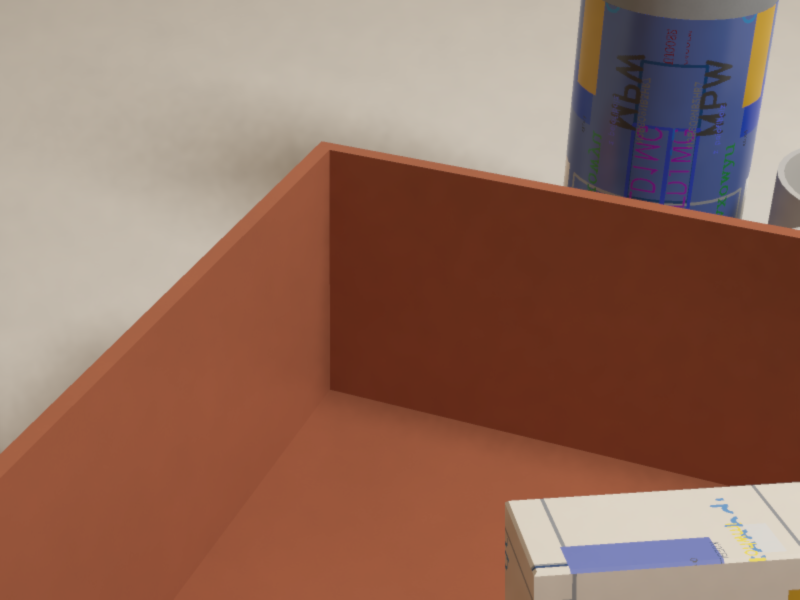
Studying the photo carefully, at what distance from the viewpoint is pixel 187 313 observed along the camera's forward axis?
47.6cm

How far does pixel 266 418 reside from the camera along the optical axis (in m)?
0.564

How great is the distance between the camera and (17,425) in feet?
1.990

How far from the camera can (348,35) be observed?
1010mm

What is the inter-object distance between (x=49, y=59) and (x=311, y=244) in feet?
1.501

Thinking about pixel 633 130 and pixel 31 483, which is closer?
pixel 31 483

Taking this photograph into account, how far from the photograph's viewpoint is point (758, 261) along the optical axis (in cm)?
52.5

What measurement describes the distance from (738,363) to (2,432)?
12.03 inches

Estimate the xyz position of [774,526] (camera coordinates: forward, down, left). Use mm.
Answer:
(346, 55, -91)

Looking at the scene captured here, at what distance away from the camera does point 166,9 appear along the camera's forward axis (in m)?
1.046

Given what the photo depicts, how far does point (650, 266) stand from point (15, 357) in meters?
0.295

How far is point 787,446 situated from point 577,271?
10.8 cm

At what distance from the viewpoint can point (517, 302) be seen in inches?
22.52

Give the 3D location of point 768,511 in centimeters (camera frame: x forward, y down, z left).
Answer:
(35.4, 5.3, -9.2)

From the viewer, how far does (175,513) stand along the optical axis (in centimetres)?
50.0

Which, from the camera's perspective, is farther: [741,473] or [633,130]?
[633,130]

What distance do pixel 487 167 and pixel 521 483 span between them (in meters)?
0.298

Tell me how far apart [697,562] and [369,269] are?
282mm

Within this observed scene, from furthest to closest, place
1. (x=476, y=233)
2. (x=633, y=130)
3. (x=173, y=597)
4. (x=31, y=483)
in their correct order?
(x=633, y=130), (x=476, y=233), (x=173, y=597), (x=31, y=483)

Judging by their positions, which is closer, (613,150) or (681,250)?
(681,250)

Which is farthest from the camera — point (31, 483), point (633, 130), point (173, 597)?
point (633, 130)

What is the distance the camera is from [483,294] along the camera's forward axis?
576mm

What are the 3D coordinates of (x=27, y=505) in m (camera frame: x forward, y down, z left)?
(0.403, 0.058, 0.106)
